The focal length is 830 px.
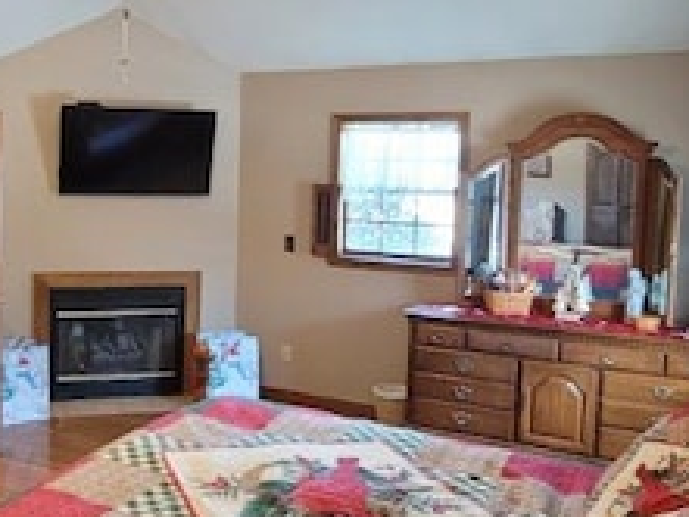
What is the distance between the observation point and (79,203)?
5275mm

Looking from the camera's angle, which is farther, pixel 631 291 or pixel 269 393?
pixel 269 393

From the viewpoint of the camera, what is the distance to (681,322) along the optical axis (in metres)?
4.79

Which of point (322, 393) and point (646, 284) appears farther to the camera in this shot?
point (322, 393)

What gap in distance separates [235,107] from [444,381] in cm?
229

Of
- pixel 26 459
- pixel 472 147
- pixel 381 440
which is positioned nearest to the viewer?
pixel 381 440

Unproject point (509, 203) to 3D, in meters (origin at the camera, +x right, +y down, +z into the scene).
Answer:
(0.89, -0.31, 5.06)

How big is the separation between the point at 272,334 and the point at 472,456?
310cm

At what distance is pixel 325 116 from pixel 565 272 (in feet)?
5.73

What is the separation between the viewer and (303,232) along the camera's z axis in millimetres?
5630

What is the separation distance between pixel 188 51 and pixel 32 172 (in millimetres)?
1319

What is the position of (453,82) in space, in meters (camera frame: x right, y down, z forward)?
(0.60, -1.05, 5.18)

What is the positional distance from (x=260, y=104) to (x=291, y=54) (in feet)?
1.46

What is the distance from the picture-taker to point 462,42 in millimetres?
4950

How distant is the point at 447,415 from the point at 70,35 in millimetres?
3292

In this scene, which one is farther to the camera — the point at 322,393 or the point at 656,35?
the point at 322,393

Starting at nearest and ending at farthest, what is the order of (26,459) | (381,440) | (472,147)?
(381,440)
(26,459)
(472,147)

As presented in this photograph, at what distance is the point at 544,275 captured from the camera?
501 centimetres

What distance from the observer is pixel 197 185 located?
5.50 m

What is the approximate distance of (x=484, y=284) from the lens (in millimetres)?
5081

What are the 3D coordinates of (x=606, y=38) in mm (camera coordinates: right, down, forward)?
(1318, -1158, 4735)

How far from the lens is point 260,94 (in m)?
5.63

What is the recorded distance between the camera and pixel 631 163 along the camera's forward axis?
189 inches
